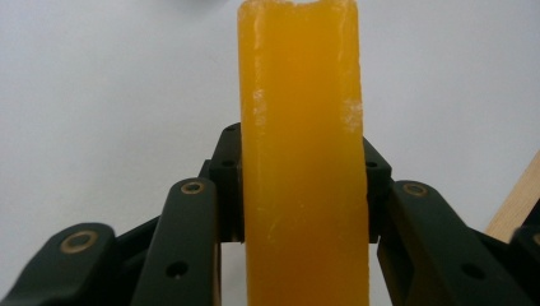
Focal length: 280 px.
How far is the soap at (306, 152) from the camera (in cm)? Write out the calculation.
Real span ≈ 3.4 cm
Endpoints: (241, 155), (362, 151)
Apparent span = √((362 - 241)² + (155 - 151)²) = 121 px
Depth = focal length · real span / apparent span = 280 · 3.4 / 121 = 7.9 cm
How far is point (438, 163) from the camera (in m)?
0.193
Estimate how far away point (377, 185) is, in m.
0.082
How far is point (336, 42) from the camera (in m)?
0.076
